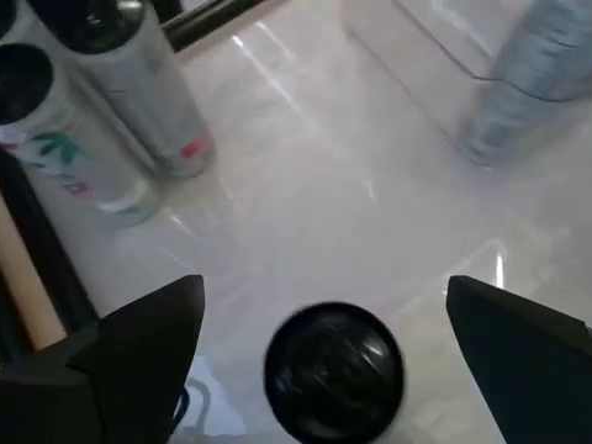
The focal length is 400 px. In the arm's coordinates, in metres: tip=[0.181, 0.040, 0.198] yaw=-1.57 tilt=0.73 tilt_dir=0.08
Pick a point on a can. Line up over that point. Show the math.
Can: at (27, 111)
Spot straight below the gripper: (328, 351)
Error right in the picture ≈ -0.151 m
Error up in the picture ≈ 0.105 m
Picture right, in the arm's axes = (cos(yaw), sin(yaw)) = (cos(-1.57), sin(-1.57)) = (0.001, -1.000)
Picture up, in the arm's axes = (-sin(yaw), cos(yaw)) = (1.000, 0.001)
Move = error right × picture right + error up × picture up = -0.151 × (0.001, -1.000) + 0.105 × (1.000, 0.001) = (0.105, 0.151) m
Goal = tip + move = (0.181, 0.040) + (0.105, 0.151) = (0.286, 0.191) m
Length of the move = √(0.105² + 0.151²) = 0.184 m
Lined up to begin with (within 0.02 m)? 0.184 ≥ 0.02, so no
